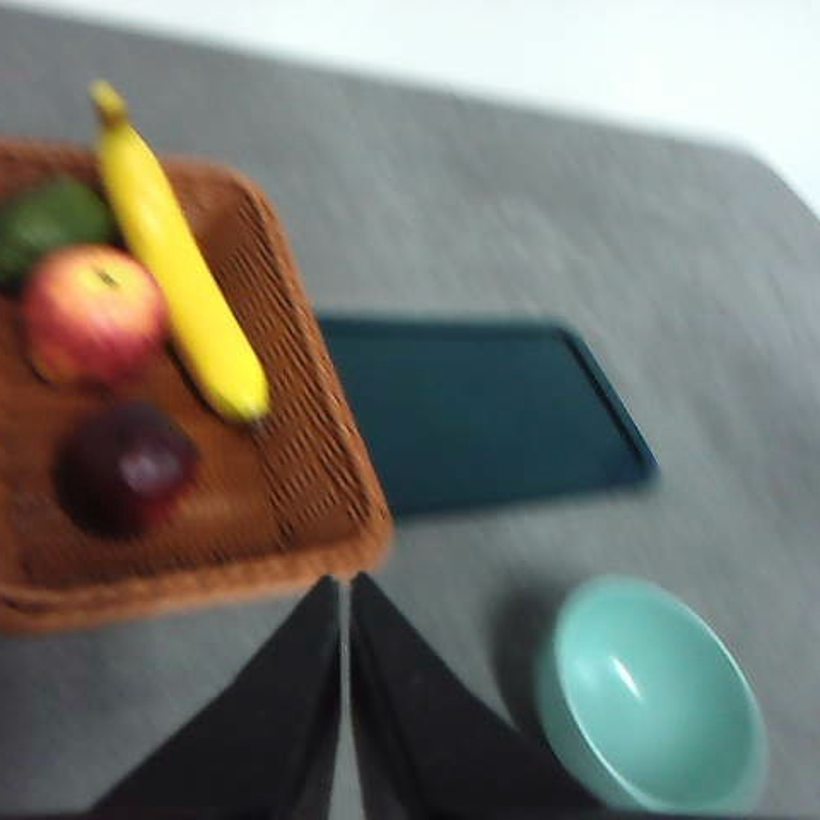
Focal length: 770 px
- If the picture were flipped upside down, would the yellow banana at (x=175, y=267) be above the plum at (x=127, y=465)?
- no
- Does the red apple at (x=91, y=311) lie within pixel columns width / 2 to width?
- no
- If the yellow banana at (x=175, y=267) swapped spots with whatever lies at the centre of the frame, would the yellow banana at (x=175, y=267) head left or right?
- right
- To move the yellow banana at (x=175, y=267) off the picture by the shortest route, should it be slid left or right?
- left
